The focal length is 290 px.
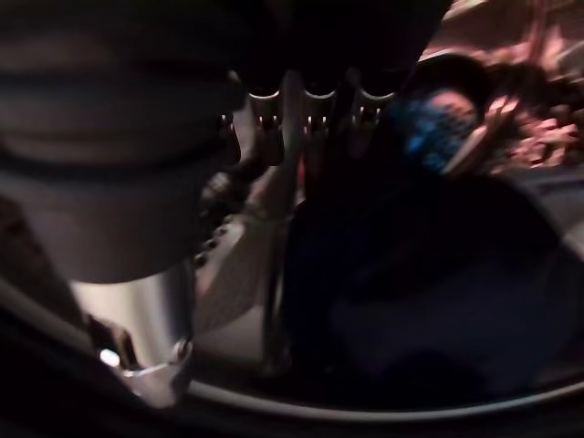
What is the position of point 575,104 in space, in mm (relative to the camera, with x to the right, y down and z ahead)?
(157, -68, 149)

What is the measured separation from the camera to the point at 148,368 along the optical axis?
0.264 ft

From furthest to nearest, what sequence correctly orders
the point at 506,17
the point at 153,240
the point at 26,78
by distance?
the point at 506,17 > the point at 153,240 > the point at 26,78

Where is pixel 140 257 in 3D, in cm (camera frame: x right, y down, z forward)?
(-2.9, 0.5, 6.1)

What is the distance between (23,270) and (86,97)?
0.144 metres

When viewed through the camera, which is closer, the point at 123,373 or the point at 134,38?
the point at 134,38

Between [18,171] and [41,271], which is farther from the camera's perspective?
[41,271]

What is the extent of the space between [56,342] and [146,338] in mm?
109

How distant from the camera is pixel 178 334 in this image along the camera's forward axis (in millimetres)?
80

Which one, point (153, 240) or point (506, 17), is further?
point (506, 17)

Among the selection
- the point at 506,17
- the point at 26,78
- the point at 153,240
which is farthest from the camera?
the point at 506,17

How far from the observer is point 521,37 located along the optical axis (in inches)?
5.65

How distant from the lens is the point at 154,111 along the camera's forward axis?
45 mm

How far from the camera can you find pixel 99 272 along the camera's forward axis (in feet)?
0.199

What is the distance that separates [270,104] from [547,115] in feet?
0.503

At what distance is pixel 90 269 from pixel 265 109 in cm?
8.7

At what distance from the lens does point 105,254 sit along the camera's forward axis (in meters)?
0.058

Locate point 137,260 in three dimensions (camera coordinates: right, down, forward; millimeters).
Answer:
(-30, 6, 61)

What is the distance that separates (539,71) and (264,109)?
0.149m

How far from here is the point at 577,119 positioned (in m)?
0.151

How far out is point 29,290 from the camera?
14.3 cm

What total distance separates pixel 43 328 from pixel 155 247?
13.1cm

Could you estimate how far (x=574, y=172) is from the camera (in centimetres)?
15.9
